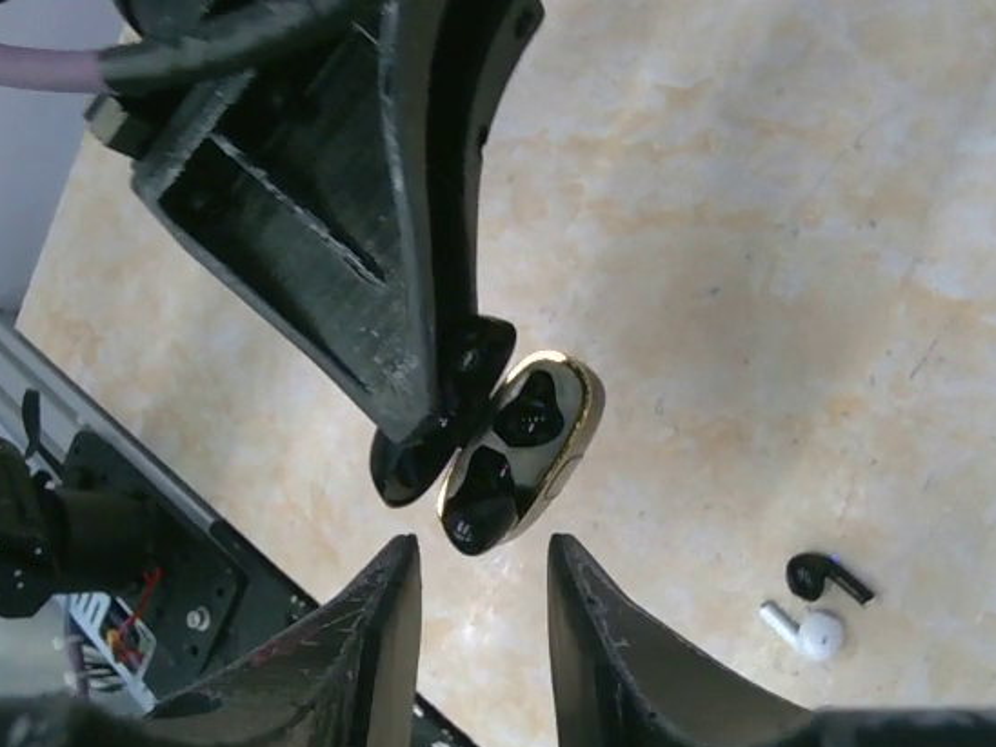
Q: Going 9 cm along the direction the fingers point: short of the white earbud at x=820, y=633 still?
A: No
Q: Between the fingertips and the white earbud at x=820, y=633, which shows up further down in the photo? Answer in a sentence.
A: In the photo, the white earbud at x=820, y=633 appears further down.
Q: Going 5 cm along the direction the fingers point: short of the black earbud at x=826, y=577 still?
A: Yes
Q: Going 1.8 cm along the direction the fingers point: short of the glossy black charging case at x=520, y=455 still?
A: Yes
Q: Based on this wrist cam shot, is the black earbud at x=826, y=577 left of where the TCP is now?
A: No
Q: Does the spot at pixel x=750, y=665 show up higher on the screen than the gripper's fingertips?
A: No.
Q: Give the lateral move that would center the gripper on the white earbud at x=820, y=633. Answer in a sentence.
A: The TCP must translate sideways to align with the white earbud at x=820, y=633, by 4.7 in to the right.
